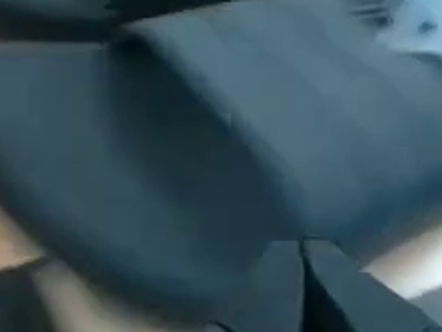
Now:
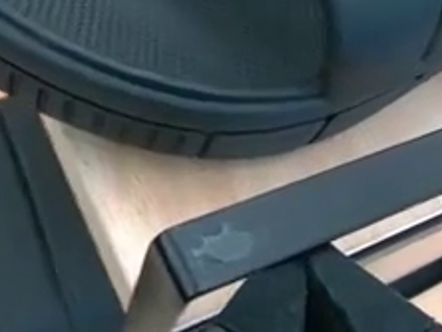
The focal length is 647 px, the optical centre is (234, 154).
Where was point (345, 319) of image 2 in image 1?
on the gripper
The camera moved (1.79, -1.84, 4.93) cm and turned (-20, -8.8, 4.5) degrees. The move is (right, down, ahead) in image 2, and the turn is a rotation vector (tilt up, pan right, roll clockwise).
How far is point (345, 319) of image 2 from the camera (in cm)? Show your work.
Same point in image 1: it moves with the camera, so can't triangulate
Depth by eye ≈ 7.5 cm
